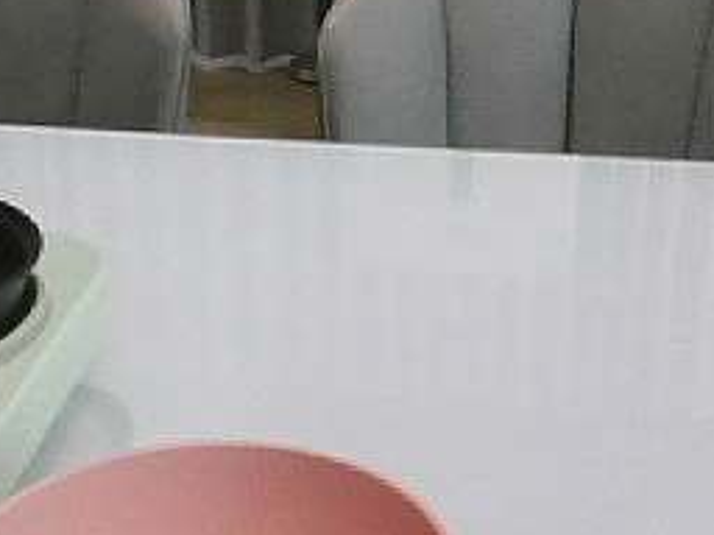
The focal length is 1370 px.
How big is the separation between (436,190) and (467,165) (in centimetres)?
5.8

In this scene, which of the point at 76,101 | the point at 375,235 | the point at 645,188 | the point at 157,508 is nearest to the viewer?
the point at 157,508

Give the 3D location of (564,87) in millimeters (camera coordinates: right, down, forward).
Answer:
(204, -177, 1345)

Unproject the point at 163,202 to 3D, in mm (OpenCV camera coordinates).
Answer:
(-113, -38, 804)

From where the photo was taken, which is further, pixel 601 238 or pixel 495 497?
pixel 601 238

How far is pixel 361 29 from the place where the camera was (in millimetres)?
1256

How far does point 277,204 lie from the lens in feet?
2.637

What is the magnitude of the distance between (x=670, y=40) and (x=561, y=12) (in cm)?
11.0

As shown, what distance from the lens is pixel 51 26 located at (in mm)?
1369

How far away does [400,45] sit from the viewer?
4.201 ft

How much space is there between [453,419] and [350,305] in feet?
0.402

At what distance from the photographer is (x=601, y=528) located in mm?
491

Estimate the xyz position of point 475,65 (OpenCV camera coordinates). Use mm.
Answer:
(114, -195, 1323)

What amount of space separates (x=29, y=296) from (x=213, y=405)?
98mm

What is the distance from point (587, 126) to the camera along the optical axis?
4.399 feet

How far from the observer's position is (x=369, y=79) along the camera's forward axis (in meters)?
1.262

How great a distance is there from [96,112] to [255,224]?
616 millimetres

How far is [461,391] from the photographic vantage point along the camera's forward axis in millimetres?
589

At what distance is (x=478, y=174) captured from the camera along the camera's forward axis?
0.871m

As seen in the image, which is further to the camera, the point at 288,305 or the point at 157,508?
the point at 288,305

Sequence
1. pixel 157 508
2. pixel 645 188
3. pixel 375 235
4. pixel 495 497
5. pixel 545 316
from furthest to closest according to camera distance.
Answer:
pixel 645 188
pixel 375 235
pixel 545 316
pixel 495 497
pixel 157 508

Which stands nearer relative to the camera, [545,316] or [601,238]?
[545,316]

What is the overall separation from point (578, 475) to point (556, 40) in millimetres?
872
